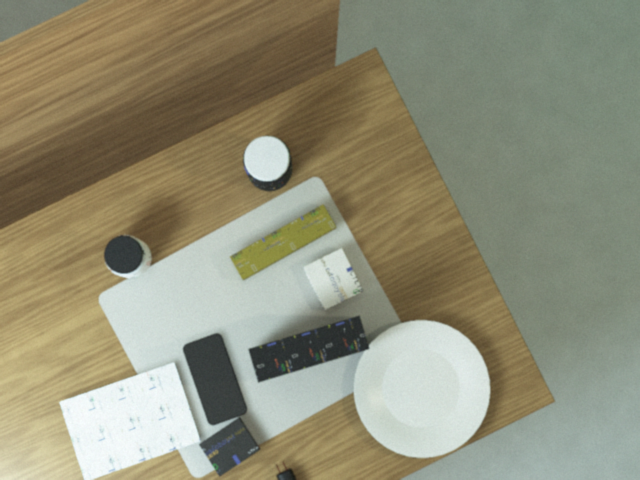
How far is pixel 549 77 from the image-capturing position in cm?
298.3

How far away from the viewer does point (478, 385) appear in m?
2.030

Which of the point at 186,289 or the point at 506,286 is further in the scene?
the point at 506,286

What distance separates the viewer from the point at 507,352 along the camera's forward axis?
2054 mm

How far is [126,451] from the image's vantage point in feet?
6.633

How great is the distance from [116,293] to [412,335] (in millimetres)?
550

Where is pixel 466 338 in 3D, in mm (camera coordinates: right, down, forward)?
(267, 179, 2031)

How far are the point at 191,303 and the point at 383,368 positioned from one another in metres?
0.373

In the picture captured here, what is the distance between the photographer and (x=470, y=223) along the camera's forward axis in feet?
9.673

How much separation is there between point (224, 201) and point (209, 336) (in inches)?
9.91

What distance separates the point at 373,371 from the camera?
203.6 centimetres

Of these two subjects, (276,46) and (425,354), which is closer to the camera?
(425,354)

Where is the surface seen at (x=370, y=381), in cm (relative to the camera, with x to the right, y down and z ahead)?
(9.2, 25.8, 203.4)

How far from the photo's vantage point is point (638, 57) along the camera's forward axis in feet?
9.805

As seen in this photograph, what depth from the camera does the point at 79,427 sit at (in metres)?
2.025

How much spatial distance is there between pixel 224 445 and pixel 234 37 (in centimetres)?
79.8

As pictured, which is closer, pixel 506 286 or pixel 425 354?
pixel 425 354

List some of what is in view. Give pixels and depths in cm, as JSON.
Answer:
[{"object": "book", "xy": [130, 421], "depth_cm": 202.6}]
